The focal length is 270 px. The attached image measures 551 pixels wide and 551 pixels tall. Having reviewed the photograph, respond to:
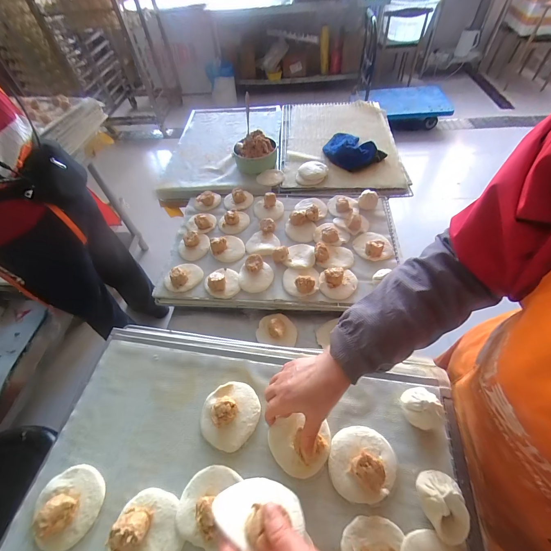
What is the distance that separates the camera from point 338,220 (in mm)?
761

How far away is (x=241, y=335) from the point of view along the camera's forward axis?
66.0 cm

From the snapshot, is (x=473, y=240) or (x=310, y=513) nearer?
(x=473, y=240)

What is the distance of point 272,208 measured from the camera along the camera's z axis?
81.0 centimetres

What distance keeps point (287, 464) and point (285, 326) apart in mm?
265

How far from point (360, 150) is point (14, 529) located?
44.03 inches

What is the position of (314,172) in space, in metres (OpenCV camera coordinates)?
(0.124, -0.327, 0.864)

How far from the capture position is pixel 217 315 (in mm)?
681

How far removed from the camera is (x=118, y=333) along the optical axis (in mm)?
545

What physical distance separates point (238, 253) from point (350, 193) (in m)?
0.411

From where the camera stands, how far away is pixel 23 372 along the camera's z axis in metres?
1.351

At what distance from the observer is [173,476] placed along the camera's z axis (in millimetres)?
399

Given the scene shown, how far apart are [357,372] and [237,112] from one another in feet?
4.168

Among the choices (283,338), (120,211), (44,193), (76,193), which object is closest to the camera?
(283,338)

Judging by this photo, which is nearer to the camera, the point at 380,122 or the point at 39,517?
the point at 39,517

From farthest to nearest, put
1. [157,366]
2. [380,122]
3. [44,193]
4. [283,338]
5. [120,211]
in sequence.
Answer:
[120,211] → [380,122] → [44,193] → [283,338] → [157,366]

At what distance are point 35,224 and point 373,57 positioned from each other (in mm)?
2562

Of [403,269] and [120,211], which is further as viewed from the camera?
[120,211]

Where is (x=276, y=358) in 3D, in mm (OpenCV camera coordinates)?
(1, 149, 492)

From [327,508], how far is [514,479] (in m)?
0.227

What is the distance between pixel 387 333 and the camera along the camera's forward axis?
33.7 cm

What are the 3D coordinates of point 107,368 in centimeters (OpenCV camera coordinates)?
(-30.7, 17.0, 49.9)

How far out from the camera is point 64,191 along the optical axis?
2.823 ft
